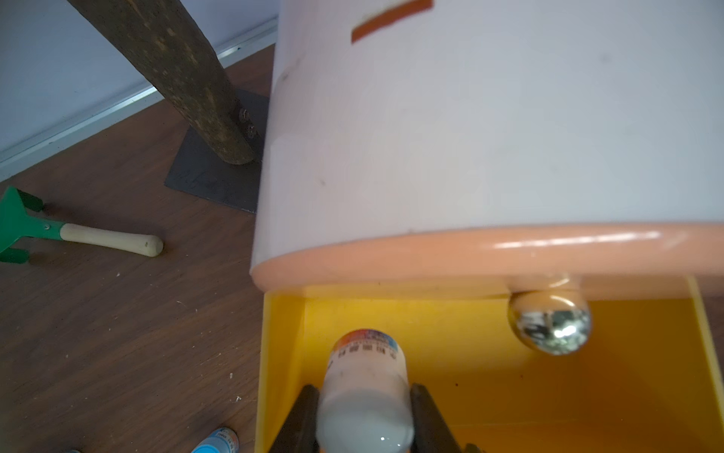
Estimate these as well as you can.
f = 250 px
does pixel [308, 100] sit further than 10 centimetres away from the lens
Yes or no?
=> No
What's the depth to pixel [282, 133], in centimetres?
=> 8.8 centimetres
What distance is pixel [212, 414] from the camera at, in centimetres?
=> 26.4 centimetres
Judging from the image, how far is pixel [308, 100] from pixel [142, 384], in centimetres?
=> 33.9 centimetres
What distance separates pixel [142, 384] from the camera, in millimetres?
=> 268 millimetres
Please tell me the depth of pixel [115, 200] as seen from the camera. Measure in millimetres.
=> 305 millimetres
